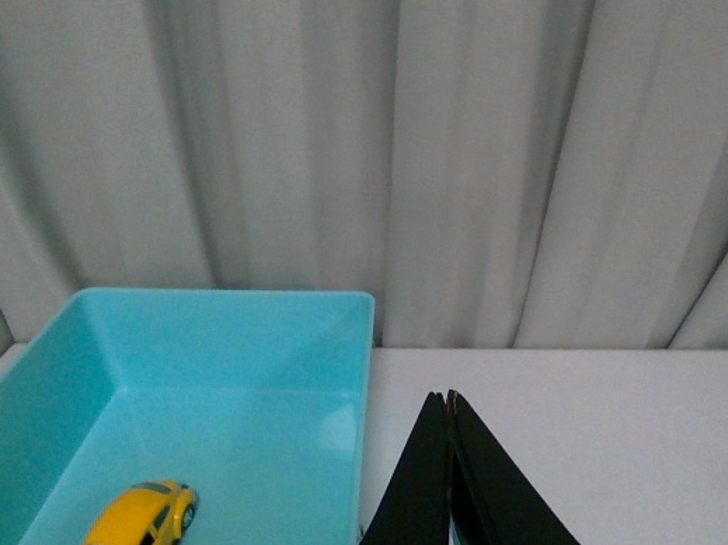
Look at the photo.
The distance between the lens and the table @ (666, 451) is 44.1 centimetres.
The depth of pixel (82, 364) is 45.8 centimetres.
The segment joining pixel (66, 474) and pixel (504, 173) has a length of 40.6 centimetres.
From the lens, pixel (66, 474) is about 42.7 centimetres away.
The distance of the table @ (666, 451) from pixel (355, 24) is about 40.9 centimetres.
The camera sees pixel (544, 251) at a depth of 47.2 centimetres.
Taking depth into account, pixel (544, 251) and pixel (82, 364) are 39.4 centimetres apart.
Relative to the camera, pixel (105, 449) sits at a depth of 44.7 centimetres.
